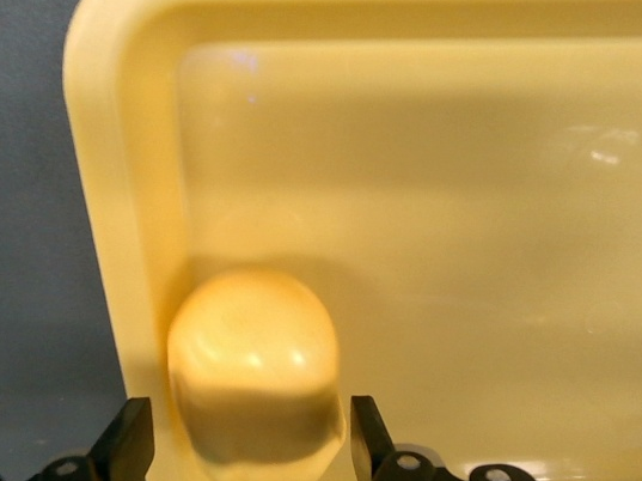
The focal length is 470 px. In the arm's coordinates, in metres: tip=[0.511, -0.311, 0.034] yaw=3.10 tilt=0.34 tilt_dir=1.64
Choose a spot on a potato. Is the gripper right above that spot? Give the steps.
Potato: pixel (255, 377)
Spot straight below the gripper: (252, 436)
Offset right in the picture ≈ 0.003 m
Offset up in the picture ≈ 0.034 m
Picture right, in the arm's axes = (cos(yaw), sin(yaw)) = (cos(3.10), sin(3.10)) = (-0.999, 0.042)
Picture up, in the arm's axes = (-sin(yaw), cos(yaw)) = (-0.042, -0.999)
Move = offset right × picture right + offset up × picture up = 0.003 × (-0.999, 0.042) + 0.034 × (-0.042, -0.999) = (-0.004, -0.034) m
New position = tip + move = (0.511, -0.311) + (-0.004, -0.034) = (0.507, -0.345) m
Distance to move = √((-0.004)² + (-0.034)²) = 0.034 m
Lined up (within 0.02 m)? 0.034 ≥ 0.02, so no
